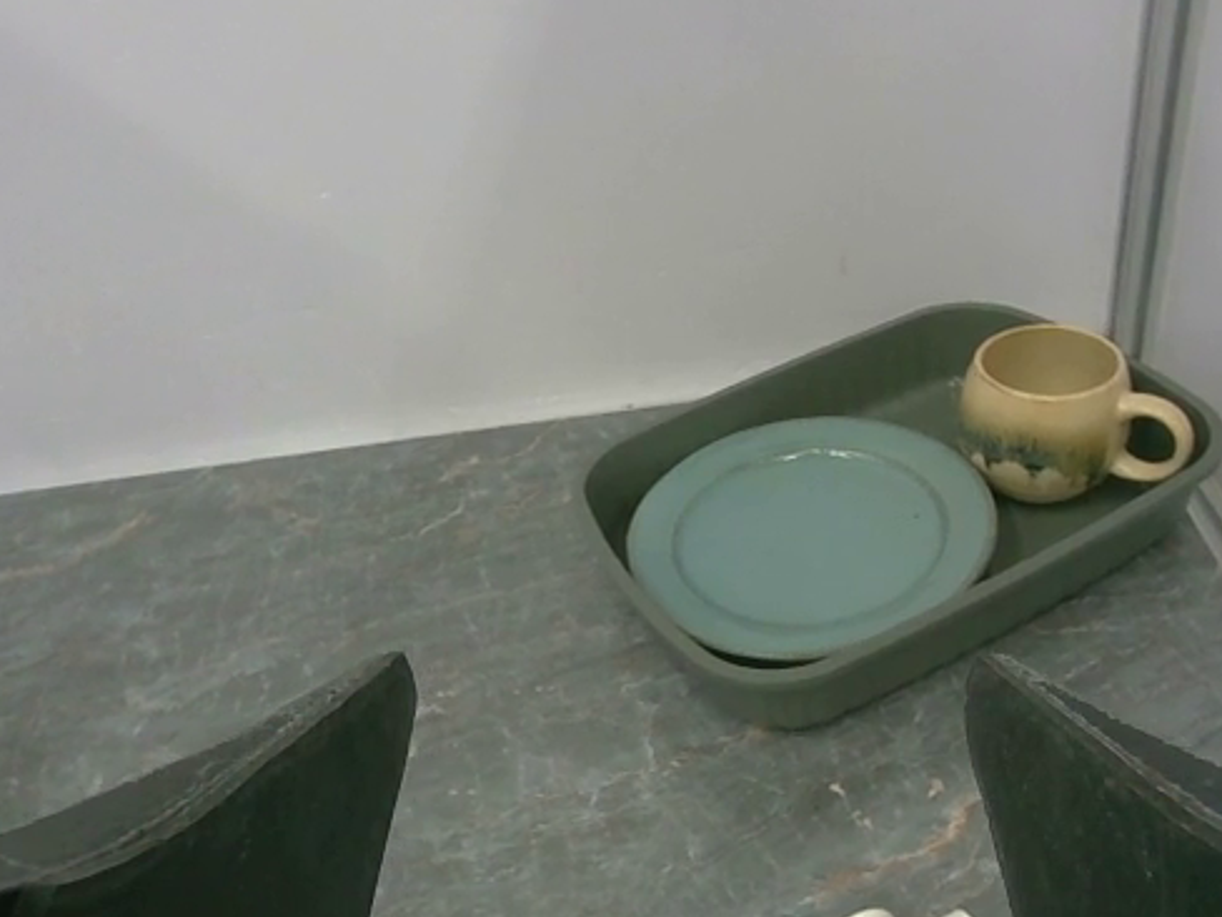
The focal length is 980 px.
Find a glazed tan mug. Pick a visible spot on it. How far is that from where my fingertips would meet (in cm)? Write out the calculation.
Where the fingertips would meet: at (687, 676), depth ≈ 14.9 cm
Glazed tan mug: at (1050, 412), depth ≈ 55.4 cm
Forward = object depth − fingertip depth = 55.4 − 14.9 = 40.5 cm
Right of the fingertips ≈ 20.1 cm
Down from the fingertips ≈ -9.3 cm
Straight-line distance = √(forward² + right² + down²) = √(40.5² + 20.1² + (-9.3)²) = 46.2 cm
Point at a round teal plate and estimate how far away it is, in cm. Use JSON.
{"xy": [810, 532], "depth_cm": 60.0}
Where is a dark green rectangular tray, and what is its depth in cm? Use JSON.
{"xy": [1005, 607], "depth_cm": 50.9}
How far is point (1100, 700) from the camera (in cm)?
49.7
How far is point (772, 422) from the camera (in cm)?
68.1
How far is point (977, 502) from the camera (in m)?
0.574
